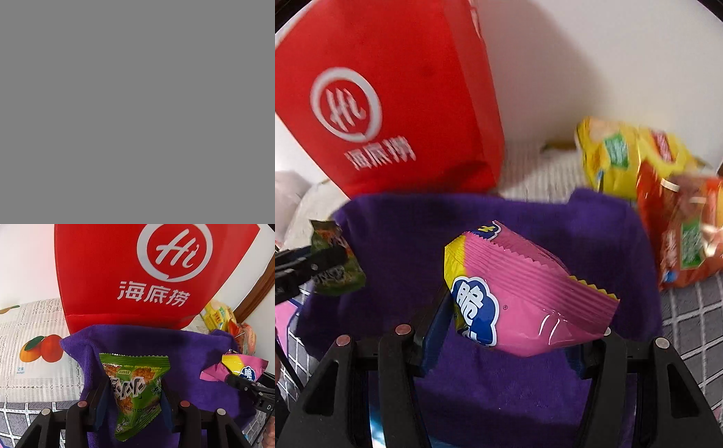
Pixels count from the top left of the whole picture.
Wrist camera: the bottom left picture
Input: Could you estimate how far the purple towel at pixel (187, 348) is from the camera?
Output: approximately 21.5 centimeters
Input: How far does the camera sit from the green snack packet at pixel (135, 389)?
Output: approximately 8.4 centimeters
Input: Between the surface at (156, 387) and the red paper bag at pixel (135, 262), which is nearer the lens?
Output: the surface at (156, 387)
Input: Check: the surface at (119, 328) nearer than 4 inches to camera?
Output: no
